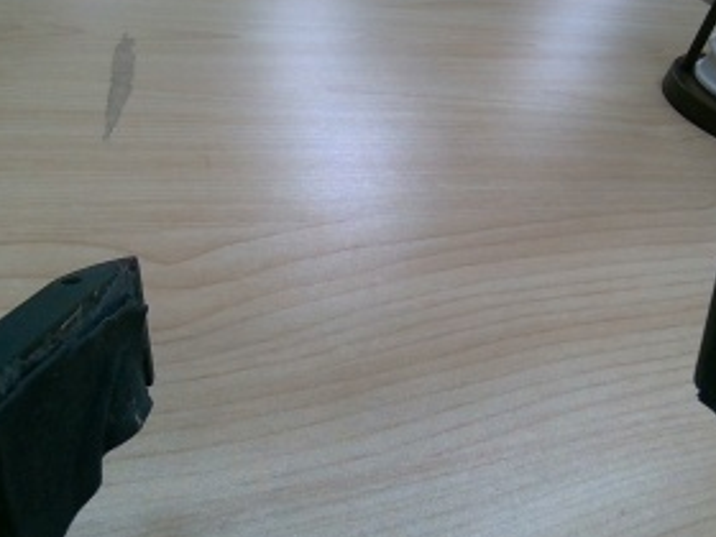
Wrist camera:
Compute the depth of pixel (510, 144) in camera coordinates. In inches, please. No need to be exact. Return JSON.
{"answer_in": 10}
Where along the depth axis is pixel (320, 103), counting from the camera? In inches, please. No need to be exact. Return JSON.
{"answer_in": 10}
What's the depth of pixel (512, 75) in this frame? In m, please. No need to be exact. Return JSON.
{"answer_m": 0.30}
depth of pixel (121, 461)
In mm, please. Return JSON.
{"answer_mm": 120}
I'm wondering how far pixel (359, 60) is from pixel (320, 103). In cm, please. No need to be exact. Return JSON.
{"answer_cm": 5}
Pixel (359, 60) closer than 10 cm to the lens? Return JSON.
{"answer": false}
